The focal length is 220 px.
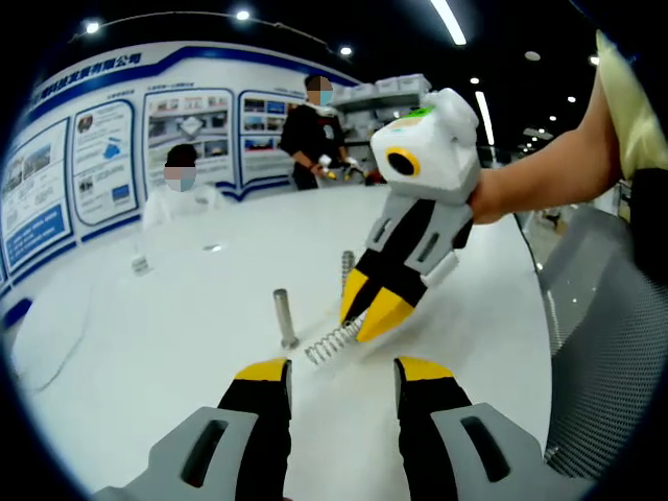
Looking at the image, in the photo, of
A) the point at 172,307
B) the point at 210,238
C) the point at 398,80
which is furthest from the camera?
the point at 398,80

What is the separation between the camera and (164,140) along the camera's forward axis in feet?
4.325

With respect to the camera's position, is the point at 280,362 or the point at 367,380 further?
the point at 367,380

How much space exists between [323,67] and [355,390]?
11.614 feet

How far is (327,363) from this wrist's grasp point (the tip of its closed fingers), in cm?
6.7

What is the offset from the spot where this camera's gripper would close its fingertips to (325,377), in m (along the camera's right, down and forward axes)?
(-0.014, 0.039, 0.043)

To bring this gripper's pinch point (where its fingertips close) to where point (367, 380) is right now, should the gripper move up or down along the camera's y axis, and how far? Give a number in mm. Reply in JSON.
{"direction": "down", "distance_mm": 40}

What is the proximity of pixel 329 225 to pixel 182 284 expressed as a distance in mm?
372

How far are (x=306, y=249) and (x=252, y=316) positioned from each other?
203 millimetres

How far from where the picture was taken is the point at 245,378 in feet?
0.256

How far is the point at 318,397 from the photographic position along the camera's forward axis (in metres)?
0.141

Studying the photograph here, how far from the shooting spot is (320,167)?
140.2 centimetres

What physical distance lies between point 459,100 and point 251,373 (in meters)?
0.201

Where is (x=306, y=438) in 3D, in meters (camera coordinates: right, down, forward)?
(-0.021, 0.120, 0.107)

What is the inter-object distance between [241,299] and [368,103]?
292.7 centimetres

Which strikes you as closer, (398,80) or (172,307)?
(172,307)

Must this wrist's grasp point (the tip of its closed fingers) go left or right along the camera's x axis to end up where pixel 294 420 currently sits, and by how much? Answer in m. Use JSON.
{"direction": "left", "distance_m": 0.034}

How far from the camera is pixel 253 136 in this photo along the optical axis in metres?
2.030

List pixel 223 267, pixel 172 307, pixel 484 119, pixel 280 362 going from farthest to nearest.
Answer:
pixel 484 119 → pixel 223 267 → pixel 172 307 → pixel 280 362

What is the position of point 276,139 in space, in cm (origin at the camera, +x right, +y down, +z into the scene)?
(-72.9, -135.7, 225.4)

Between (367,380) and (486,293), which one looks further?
(486,293)

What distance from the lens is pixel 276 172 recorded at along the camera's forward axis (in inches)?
95.31

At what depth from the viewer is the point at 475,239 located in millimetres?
452

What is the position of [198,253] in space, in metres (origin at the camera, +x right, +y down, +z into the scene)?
(-0.304, -0.006, 0.412)

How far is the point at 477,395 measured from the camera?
12.3 centimetres

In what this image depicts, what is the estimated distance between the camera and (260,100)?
190.9 cm

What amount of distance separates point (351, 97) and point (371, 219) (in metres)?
2.567
